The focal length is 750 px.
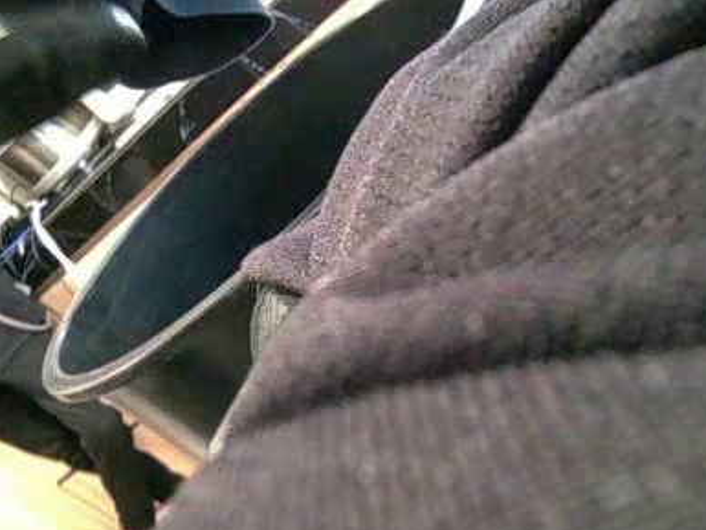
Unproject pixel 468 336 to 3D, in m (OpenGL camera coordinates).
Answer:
(0.011, -0.007, -0.067)

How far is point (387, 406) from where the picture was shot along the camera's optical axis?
0.070 m

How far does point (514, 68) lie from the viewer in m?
0.075

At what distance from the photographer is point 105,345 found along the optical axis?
0.469m

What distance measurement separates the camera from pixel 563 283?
0.209 feet

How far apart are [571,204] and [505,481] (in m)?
0.024

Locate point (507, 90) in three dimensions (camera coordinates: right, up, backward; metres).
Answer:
(0.015, 0.017, -0.075)

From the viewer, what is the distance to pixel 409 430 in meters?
0.066

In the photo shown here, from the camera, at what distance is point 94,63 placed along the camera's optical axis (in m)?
0.206

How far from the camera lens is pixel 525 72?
7.4cm

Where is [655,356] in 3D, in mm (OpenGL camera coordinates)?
(25, -7, -60)

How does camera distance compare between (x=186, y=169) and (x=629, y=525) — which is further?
(x=186, y=169)

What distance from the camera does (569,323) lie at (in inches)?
2.48

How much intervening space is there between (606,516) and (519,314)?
0.78 inches

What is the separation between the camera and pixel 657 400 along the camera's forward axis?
57 mm

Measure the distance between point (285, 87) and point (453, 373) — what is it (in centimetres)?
46.9

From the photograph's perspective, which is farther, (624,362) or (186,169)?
(186,169)

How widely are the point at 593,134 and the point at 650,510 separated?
32 millimetres

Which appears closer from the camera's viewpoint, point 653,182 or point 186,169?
point 653,182

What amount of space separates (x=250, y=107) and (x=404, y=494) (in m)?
0.487
